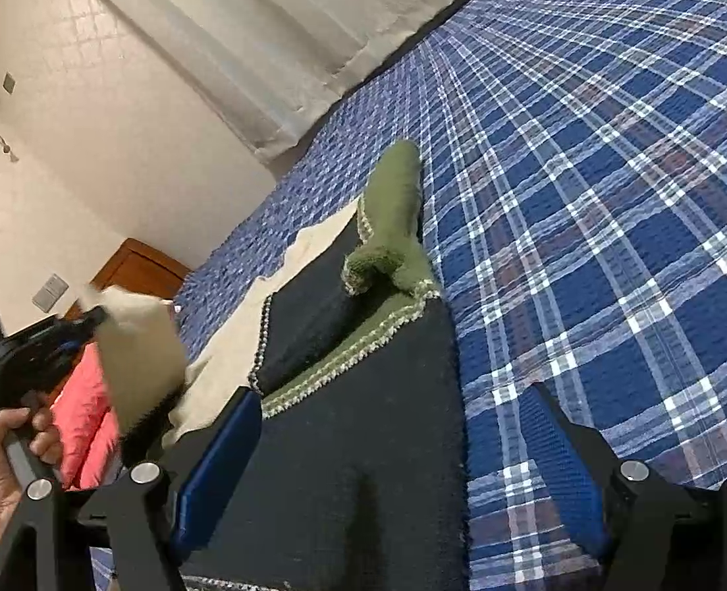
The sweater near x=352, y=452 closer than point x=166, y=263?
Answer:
yes
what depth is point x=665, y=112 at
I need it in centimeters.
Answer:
approximately 13.9 centimeters
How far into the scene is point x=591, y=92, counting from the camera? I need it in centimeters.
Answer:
approximately 19.8 centimeters
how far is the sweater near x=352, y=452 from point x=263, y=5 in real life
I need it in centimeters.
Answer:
approximately 122.9 centimeters
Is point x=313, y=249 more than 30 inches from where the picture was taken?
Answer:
no
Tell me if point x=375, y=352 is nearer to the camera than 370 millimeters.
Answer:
yes
